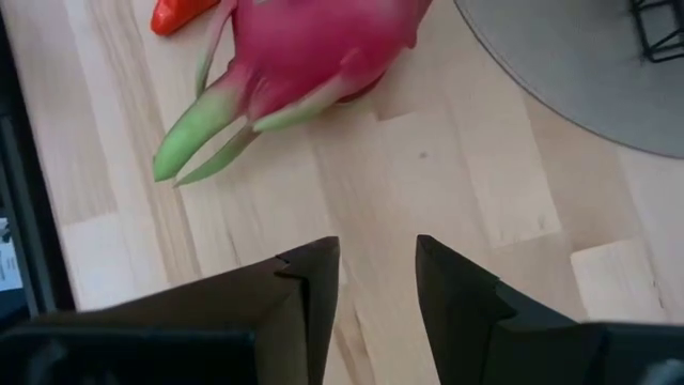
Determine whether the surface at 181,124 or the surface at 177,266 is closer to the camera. The surface at 181,124
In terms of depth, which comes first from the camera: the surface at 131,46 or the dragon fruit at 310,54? The dragon fruit at 310,54
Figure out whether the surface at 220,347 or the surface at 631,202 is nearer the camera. The surface at 220,347
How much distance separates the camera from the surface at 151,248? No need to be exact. 23 cm
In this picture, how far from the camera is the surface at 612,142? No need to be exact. 22 cm
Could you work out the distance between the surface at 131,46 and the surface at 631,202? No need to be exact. 34 cm
